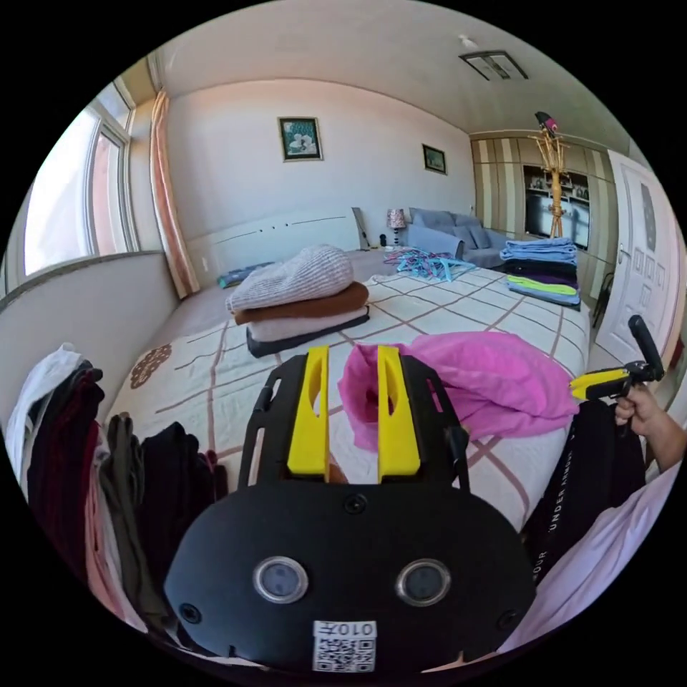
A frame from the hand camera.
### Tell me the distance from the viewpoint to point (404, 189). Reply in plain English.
Looks like 259 centimeters.

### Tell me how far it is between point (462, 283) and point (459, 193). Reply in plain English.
It's about 394 centimeters.

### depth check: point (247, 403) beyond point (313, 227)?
no

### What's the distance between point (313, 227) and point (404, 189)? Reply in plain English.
176 centimeters

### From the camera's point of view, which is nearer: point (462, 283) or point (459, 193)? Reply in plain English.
That's point (462, 283).

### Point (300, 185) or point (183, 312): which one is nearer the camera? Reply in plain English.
point (183, 312)

